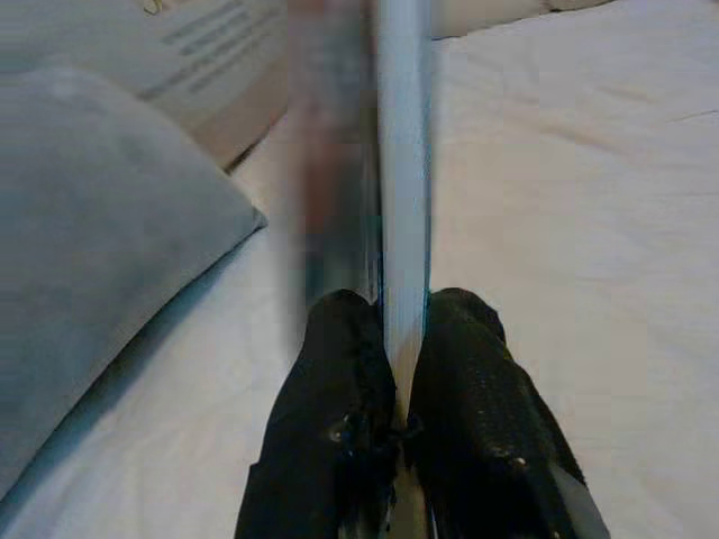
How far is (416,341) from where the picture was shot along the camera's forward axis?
0.248 ft

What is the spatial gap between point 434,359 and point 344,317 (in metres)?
0.018

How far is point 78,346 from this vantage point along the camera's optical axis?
31.8 centimetres

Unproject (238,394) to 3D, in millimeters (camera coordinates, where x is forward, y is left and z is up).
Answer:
(333, 88, -93)

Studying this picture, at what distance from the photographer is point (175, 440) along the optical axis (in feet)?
1.032

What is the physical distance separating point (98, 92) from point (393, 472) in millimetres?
461

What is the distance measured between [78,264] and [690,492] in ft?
1.288

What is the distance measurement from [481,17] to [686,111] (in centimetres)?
57.2

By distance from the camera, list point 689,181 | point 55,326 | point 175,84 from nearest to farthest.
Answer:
point 55,326, point 689,181, point 175,84

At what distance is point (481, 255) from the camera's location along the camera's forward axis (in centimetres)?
39.9

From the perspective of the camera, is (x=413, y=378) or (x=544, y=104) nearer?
(x=413, y=378)

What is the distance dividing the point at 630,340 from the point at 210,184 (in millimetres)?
379

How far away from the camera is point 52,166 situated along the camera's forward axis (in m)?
0.334

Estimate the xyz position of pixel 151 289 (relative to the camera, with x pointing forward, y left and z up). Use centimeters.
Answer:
(37.4, 17.1, -1.7)

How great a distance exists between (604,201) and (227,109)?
50.8 centimetres

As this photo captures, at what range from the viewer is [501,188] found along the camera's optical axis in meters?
0.473

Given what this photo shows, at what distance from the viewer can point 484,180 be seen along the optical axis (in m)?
0.491

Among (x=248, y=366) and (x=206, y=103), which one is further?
(x=206, y=103)

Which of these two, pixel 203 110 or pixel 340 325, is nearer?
pixel 340 325

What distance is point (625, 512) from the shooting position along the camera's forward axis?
0.228 meters

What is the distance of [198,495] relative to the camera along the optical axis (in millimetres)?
281

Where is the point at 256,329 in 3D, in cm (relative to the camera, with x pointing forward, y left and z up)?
(38.3, 8.6, -5.2)

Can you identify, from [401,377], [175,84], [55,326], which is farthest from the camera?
[175,84]
